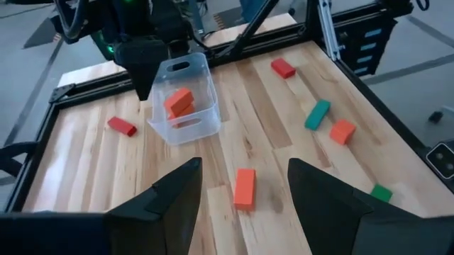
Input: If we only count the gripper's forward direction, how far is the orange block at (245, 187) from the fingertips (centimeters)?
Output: 21.6
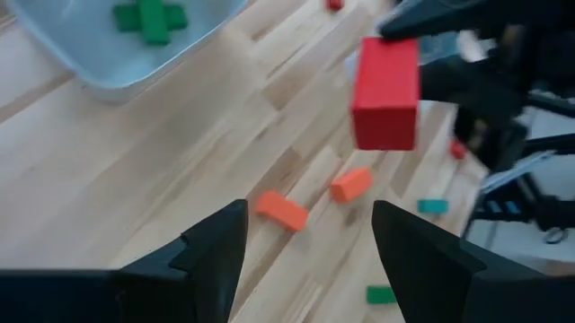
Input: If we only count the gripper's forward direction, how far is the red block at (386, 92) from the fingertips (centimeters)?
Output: 4.9
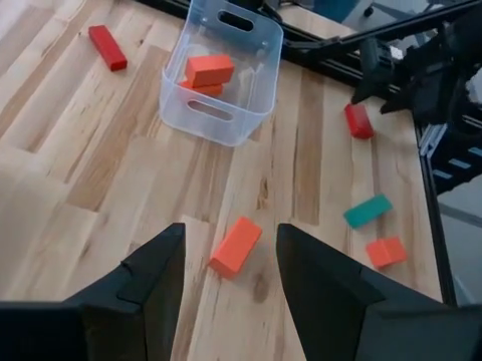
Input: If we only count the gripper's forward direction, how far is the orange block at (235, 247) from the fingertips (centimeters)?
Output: 20.7
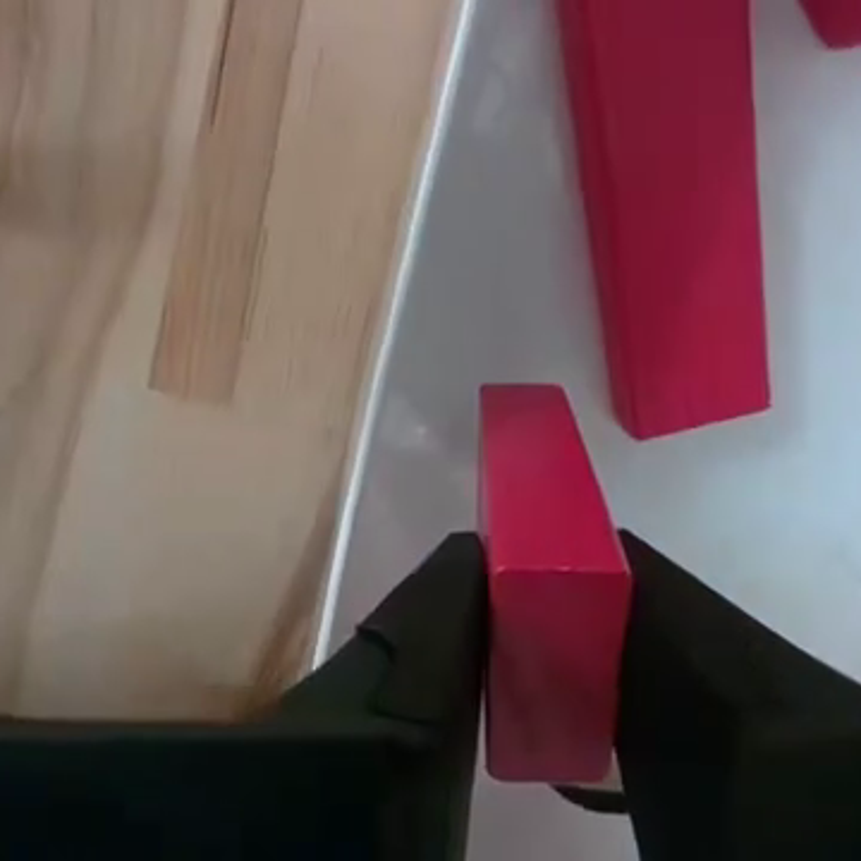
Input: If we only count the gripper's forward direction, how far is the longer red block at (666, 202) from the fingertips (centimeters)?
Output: 5.1
